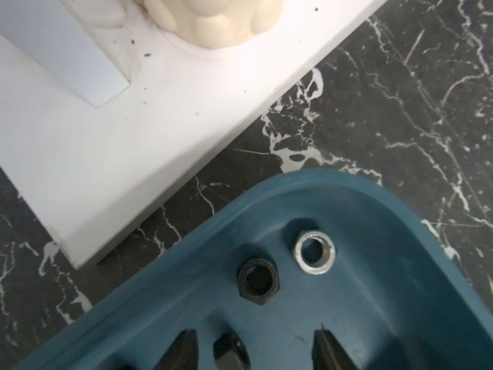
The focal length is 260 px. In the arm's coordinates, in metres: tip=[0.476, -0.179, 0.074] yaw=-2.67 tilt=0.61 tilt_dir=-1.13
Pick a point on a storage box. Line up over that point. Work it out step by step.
Storage box: at (413, 254)
Spot straight below the gripper: (256, 308)
Gap right in the picture ~ 0.063 m
Gap up in the picture ~ 0.029 m
Picture right, in the arm's axes = (cos(yaw), sin(yaw)) = (cos(-2.67), sin(-2.67)) = (-0.891, -0.454)
Picture up, in the arm's axes = (-sin(yaw), cos(yaw)) = (0.454, -0.891)
Move = gap right * picture right + gap up * picture up = 0.063 * (-0.891, -0.454) + 0.029 * (0.454, -0.891) = (-0.043, -0.054) m
New position = tip + move = (0.476, -0.179) + (-0.043, -0.054) = (0.433, -0.233) m
Distance to move = sqrt((-0.043)**2 + (-0.054)**2) = 0.069 m
Already lined up (within 0.02 m)? 0.069 >= 0.02, so no
